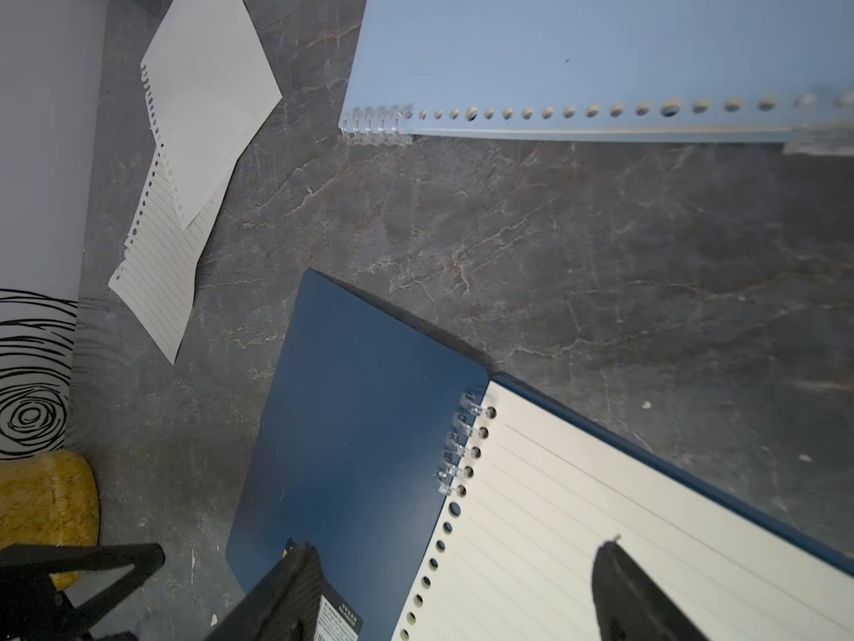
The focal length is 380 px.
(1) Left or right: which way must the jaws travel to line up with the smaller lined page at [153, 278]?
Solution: Left.
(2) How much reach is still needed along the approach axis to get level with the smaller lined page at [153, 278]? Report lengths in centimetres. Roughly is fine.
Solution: 28 centimetres.
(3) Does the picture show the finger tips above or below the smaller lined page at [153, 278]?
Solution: Below.
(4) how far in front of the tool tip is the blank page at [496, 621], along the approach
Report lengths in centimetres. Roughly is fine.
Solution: 4 centimetres.
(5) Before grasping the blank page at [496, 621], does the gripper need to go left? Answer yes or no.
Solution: No.
